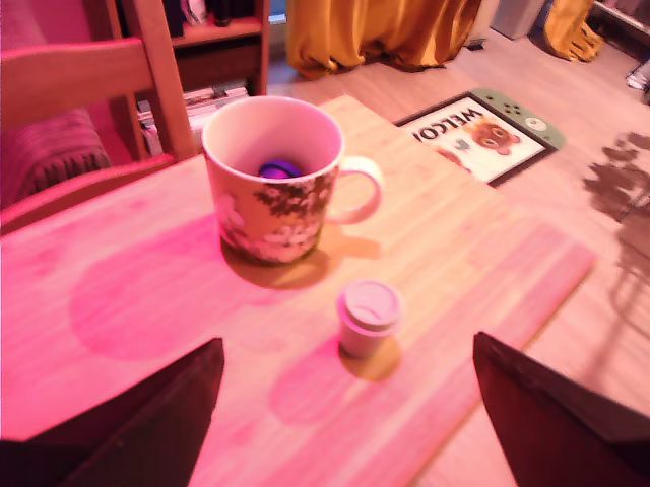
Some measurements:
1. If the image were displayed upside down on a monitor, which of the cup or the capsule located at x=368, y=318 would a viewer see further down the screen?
The cup.
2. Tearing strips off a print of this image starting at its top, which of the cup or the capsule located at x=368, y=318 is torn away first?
The cup.
